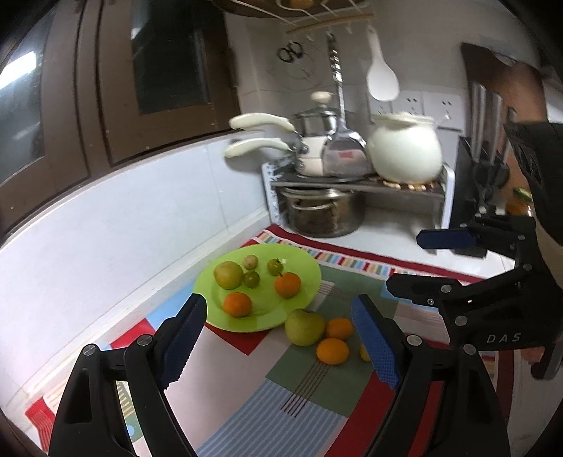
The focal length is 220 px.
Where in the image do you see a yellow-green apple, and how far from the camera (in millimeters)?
[229,274], 346 millimeters

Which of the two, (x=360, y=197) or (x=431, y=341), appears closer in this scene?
(x=431, y=341)

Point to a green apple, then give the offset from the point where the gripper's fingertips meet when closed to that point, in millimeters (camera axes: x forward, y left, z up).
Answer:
(305, 327), offset (104, -30, -68)

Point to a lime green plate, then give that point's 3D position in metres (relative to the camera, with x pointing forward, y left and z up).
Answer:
(302,281), at (0.349, -0.038, -0.071)

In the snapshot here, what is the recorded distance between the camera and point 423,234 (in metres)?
0.164

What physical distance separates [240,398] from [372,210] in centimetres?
55.1

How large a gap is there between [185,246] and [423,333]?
1.374ft

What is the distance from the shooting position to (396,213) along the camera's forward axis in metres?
0.534

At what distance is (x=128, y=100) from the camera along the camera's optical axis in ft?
0.876

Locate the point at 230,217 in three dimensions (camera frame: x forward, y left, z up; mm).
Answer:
(464, 107, 46)

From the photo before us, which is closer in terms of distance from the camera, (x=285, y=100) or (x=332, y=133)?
(x=332, y=133)

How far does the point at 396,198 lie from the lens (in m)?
0.536

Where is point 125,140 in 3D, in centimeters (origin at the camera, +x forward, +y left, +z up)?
(29.2, 28.2, 17.9)

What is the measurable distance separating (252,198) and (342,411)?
18.21 inches

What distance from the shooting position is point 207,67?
14.97 inches

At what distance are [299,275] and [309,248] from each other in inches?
4.03

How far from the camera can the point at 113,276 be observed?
267 mm

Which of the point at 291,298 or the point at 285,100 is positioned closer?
the point at 291,298

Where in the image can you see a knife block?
[482, 168]

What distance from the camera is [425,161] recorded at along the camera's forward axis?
0.291 meters

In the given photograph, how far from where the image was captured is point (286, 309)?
0.978 feet
